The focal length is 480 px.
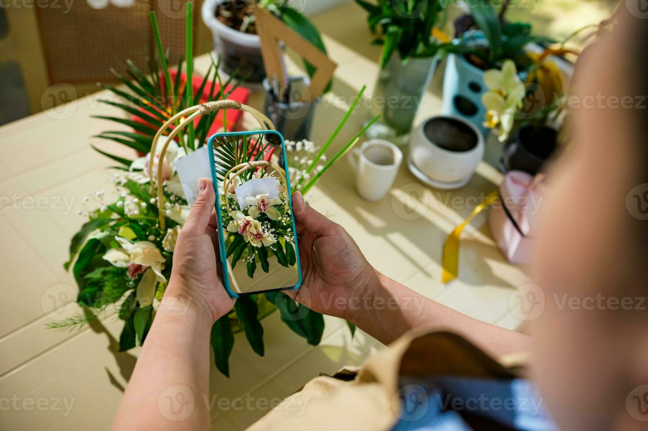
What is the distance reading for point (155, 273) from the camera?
2.15 feet

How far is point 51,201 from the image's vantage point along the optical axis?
0.87m

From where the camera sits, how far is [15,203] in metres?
0.86

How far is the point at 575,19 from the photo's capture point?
1926mm

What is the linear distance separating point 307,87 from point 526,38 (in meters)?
0.50

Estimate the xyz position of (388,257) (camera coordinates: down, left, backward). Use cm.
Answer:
(8, -12, -89)

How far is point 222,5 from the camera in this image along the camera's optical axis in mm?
1102

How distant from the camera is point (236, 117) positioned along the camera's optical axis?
949 mm

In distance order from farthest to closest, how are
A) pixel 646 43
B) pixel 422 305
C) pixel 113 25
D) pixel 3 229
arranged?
pixel 113 25
pixel 3 229
pixel 422 305
pixel 646 43

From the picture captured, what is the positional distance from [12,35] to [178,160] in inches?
41.6

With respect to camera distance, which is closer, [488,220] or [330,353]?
[330,353]

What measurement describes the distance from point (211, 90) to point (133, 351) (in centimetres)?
41

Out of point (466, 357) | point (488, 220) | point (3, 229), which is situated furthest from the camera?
point (488, 220)

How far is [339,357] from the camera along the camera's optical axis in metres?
0.75

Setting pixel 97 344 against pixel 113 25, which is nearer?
pixel 97 344

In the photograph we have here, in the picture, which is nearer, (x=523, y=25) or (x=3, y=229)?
(x=3, y=229)

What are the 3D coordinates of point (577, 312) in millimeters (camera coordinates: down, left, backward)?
(56, -146, -278)

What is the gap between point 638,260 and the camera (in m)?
0.24

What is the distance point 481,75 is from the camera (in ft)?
3.31

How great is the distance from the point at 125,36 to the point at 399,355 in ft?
3.89

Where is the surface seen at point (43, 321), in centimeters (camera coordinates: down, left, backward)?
(16, 42, -72)

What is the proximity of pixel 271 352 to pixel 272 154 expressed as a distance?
307 millimetres

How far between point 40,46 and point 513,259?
1360mm
